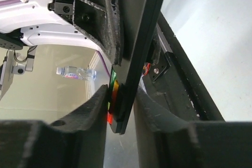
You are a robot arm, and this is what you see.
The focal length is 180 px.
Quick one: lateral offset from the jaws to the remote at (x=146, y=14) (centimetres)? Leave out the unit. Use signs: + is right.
1.2
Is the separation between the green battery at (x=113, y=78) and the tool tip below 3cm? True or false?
True
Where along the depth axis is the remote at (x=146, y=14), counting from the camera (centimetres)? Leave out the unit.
8.5
